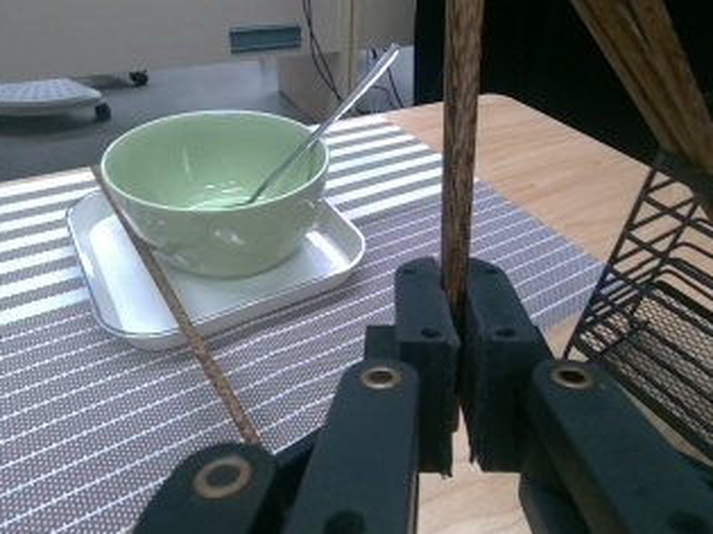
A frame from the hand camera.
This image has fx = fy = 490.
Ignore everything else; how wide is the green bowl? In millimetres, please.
100
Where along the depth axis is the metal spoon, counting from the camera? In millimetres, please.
300
